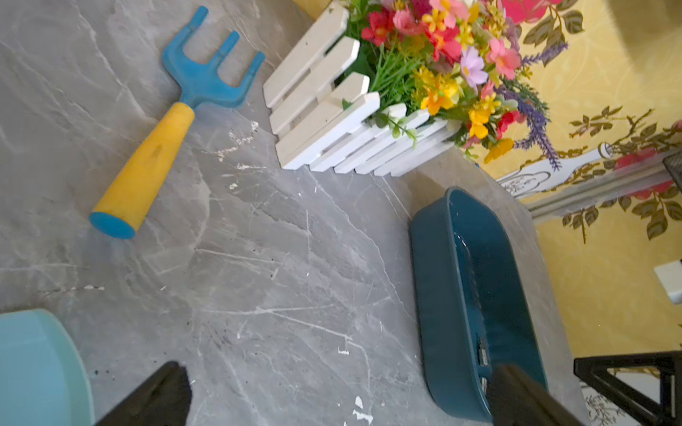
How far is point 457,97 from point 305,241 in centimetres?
17.9

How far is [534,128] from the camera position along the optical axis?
32.4 centimetres

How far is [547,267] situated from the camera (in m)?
0.84

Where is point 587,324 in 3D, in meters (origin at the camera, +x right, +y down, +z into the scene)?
(0.548, 0.232, 0.743)

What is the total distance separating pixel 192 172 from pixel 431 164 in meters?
0.39

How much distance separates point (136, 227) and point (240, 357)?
0.348 ft

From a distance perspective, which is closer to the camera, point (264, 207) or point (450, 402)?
point (264, 207)

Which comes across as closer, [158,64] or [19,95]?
[19,95]

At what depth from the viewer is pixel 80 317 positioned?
6.91 inches

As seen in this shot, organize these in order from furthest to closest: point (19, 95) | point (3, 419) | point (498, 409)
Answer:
point (19, 95) → point (3, 419) → point (498, 409)

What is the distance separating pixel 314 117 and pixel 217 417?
0.704 feet

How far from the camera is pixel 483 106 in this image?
0.837 ft

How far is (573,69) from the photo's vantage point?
0.54m

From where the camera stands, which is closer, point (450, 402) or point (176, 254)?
point (176, 254)

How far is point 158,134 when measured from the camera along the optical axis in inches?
8.52

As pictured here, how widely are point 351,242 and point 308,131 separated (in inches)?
4.77

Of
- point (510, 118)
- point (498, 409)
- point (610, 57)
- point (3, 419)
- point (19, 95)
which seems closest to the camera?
point (498, 409)

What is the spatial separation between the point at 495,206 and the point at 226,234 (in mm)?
587

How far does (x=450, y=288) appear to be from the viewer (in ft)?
1.11

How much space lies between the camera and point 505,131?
0.31m

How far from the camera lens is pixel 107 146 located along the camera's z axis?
210 millimetres

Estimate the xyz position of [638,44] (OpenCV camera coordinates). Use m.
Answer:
(0.462, -0.246, 0.501)

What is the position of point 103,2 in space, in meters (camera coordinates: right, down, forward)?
(-0.183, -0.152, 0.239)
